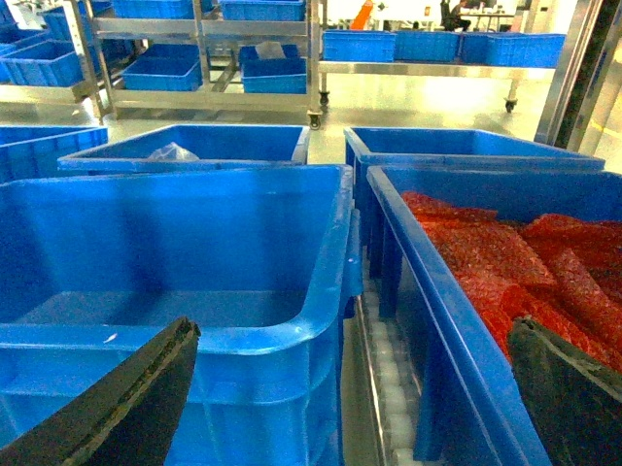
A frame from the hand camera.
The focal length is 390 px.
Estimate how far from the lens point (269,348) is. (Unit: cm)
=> 14.4 cm
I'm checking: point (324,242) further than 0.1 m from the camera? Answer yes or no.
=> yes
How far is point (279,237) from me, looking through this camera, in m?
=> 0.475 m
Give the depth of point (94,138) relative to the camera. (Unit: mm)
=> 968 mm
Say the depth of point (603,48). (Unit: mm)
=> 711 mm
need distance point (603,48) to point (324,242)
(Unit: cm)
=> 78.4 cm
